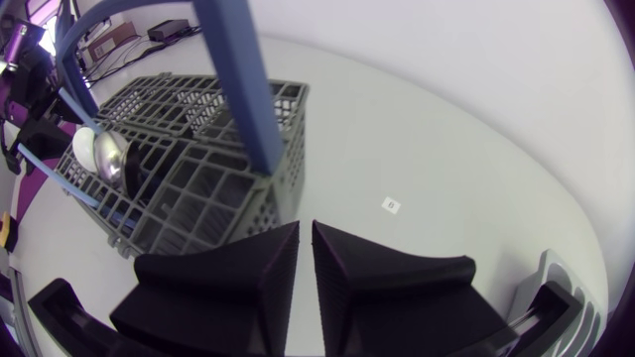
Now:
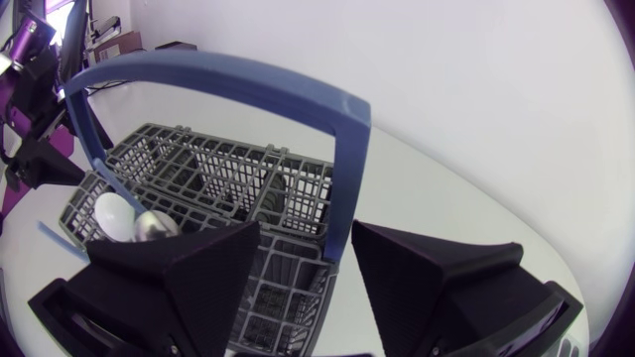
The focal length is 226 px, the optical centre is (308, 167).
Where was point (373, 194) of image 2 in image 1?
[374, 131]
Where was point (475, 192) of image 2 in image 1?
[488, 130]
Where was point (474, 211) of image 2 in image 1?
[488, 150]
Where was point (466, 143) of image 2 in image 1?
[472, 77]
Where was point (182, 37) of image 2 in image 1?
[173, 16]
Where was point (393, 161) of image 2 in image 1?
[395, 98]
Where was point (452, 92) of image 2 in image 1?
[450, 24]
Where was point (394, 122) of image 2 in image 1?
[393, 61]
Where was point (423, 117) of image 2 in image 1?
[422, 53]
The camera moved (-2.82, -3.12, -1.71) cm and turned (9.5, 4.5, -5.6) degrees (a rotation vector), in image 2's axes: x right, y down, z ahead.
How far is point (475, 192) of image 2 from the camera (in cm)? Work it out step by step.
In image 1: (488, 130)
Lens distortion: too large to triangulate
Depth ≈ 34.9 cm
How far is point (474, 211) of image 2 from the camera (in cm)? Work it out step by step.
In image 1: (488, 150)
Lens distortion: too large to triangulate
Depth ≈ 31.4 cm
